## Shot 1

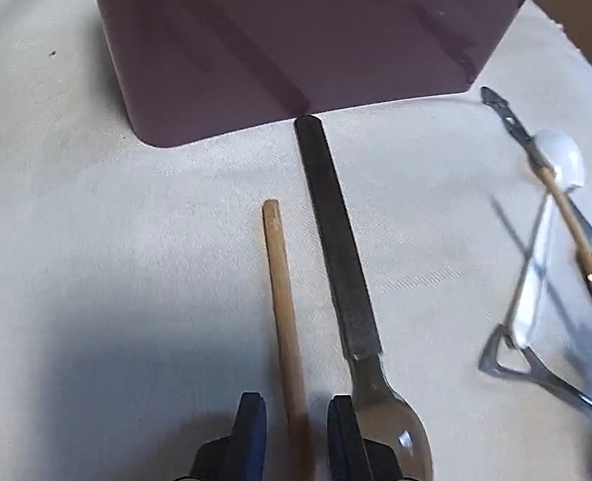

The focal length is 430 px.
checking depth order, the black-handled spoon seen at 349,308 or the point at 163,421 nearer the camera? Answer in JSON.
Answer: {"answer": "point at 163,421"}
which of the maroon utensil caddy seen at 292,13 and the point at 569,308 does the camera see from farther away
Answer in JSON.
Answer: {"answer": "point at 569,308"}
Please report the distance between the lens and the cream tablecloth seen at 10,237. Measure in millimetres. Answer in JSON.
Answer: {"answer_mm": 142}
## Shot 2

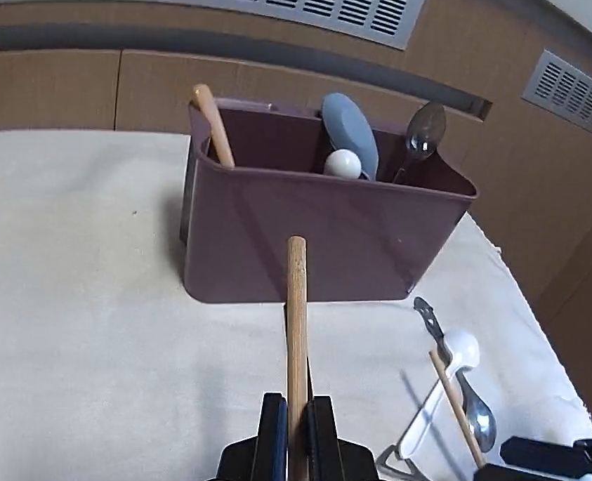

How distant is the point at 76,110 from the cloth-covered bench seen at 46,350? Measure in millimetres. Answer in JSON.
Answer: {"answer_mm": 283}
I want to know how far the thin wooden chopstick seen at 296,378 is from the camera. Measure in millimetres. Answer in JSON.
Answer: {"answer_mm": 122}
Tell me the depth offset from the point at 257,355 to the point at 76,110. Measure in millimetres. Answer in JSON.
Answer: {"answer_mm": 139}
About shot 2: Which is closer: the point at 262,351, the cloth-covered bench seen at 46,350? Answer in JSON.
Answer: {"answer": "cloth-covered bench seen at 46,350"}
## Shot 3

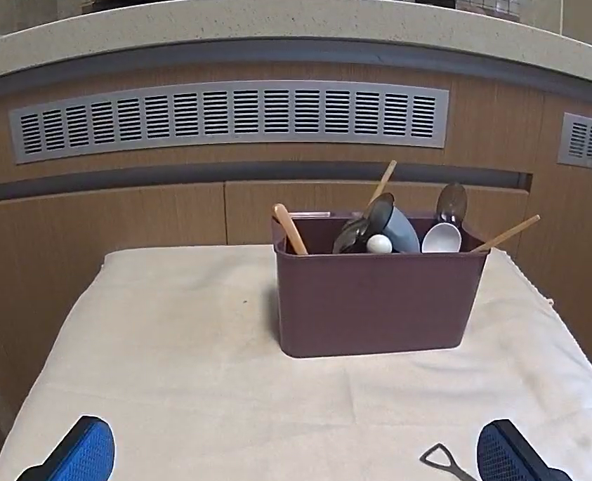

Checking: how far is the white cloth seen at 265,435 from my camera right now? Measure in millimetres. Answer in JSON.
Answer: {"answer_mm": 297}
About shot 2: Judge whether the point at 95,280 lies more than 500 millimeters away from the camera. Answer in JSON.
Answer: {"answer": false}
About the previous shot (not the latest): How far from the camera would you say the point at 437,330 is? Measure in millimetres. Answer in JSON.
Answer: {"answer_mm": 317}
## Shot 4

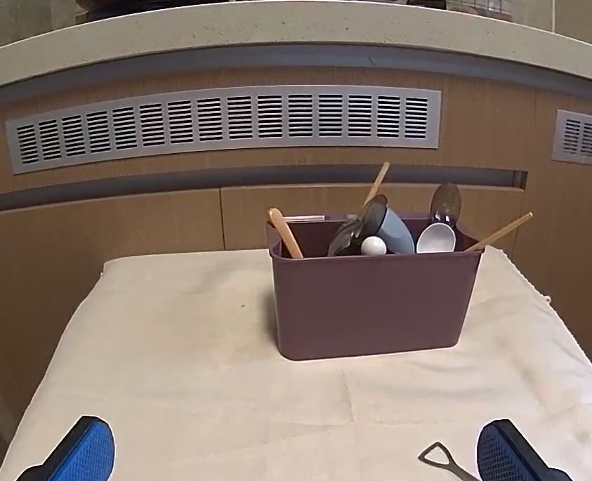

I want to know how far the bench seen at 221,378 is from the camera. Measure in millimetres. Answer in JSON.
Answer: {"answer_mm": 360}
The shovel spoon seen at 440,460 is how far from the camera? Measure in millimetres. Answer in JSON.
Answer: {"answer_mm": 274}
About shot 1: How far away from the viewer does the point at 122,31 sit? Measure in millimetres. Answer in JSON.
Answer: {"answer_mm": 117}
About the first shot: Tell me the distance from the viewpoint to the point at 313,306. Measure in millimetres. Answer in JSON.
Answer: {"answer_mm": 144}
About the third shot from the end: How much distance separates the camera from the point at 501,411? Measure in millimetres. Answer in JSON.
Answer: {"answer_mm": 267}
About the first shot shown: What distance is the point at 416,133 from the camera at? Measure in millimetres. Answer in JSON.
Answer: {"answer_mm": 190}
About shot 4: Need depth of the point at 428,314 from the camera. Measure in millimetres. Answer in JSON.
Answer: {"answer_mm": 375}
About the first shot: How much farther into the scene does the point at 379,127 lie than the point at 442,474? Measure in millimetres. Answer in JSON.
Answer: {"answer_mm": 67}
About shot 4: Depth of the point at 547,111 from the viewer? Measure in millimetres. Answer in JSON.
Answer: {"answer_mm": 538}
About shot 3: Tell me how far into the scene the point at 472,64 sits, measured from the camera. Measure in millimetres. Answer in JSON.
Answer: {"answer_mm": 505}
